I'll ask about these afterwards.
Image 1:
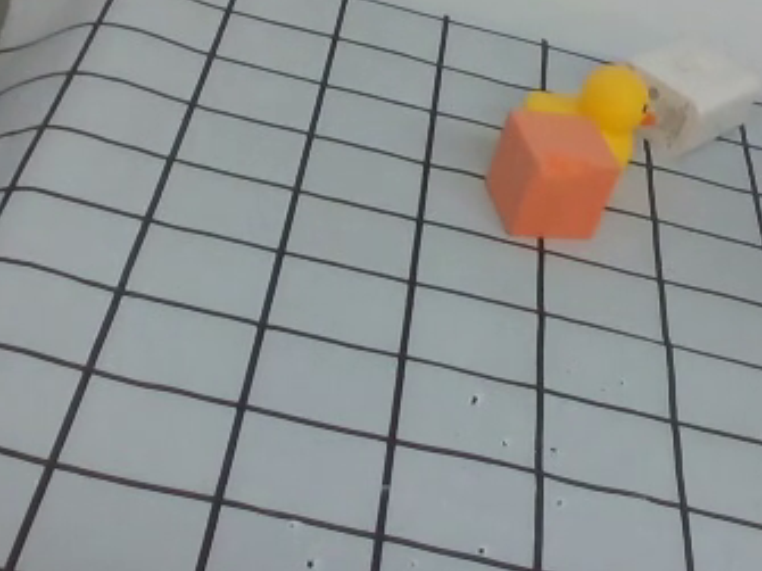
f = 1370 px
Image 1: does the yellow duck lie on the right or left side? right
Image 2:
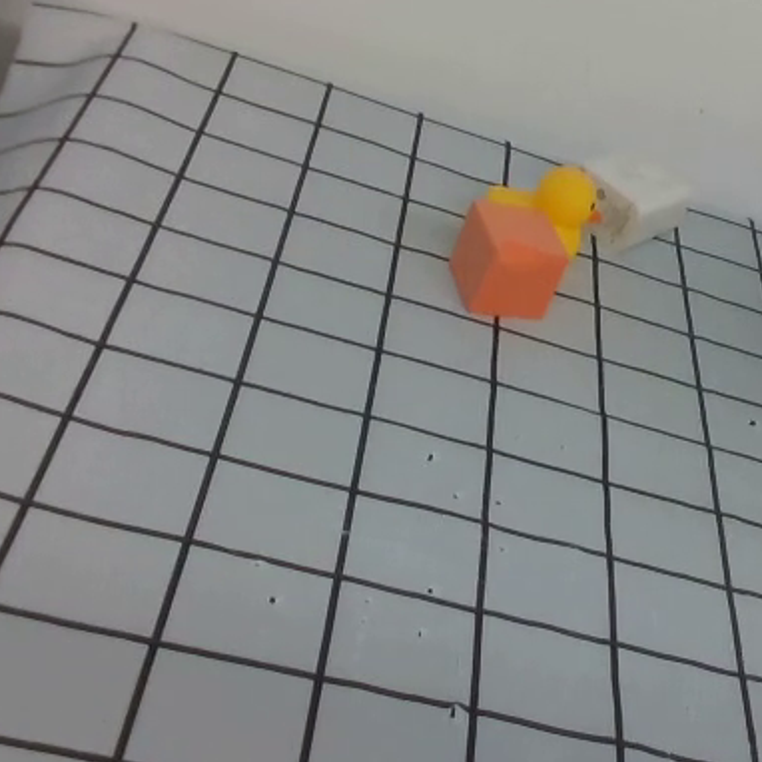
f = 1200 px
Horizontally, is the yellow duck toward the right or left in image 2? right
